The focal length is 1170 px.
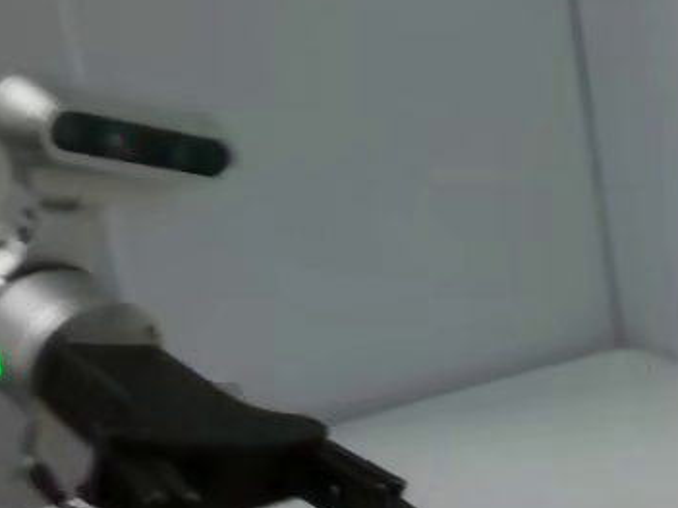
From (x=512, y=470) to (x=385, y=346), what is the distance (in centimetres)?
22.9

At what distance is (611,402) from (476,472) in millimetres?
141

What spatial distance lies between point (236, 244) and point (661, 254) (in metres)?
0.349

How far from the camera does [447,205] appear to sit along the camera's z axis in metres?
0.959

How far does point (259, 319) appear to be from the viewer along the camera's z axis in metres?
0.933

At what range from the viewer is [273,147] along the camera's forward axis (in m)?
0.918

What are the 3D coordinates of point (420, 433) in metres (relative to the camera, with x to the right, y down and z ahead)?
(0.060, 0.134, 0.873)

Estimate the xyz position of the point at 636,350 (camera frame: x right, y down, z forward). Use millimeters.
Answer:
(254, 83, 987)

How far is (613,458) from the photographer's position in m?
0.734

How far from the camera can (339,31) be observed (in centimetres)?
92.0

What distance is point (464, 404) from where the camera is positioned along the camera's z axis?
918 millimetres

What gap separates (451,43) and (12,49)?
1.100ft

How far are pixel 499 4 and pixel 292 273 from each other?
10.96 inches

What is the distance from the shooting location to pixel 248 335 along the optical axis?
36.75 inches

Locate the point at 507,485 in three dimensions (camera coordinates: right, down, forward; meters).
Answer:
(0.105, 0.144, 0.727)

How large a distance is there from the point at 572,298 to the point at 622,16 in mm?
243

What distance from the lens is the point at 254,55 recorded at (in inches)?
35.70

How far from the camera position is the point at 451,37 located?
3.098ft
